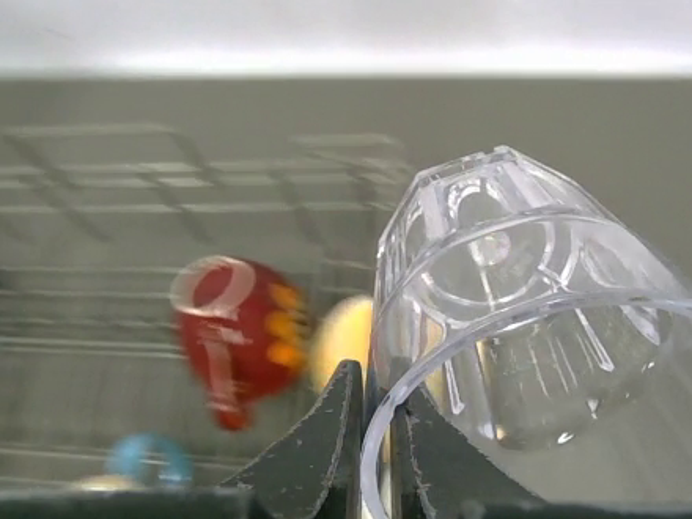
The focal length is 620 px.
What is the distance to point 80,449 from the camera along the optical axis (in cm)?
57.2

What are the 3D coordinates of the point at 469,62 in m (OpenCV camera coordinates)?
(0.134, -0.212, 0.665)

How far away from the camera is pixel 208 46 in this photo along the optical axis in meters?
0.733

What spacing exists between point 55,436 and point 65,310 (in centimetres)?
12.5

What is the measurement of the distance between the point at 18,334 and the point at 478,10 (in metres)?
0.561

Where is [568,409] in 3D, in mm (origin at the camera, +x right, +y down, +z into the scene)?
(64, 43, 171)

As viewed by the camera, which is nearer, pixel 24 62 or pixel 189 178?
pixel 189 178

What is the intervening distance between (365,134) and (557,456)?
52.7 cm

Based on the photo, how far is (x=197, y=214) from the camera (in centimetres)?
65.5

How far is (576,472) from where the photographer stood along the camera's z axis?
16.3 cm

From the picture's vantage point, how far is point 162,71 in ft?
2.493

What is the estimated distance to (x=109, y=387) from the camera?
59.3 centimetres

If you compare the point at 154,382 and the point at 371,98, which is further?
the point at 371,98

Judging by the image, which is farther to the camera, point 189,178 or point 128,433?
point 189,178

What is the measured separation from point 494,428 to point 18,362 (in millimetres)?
583

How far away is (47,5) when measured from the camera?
72.5 centimetres

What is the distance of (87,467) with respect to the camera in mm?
564

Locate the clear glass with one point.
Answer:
[570, 334]
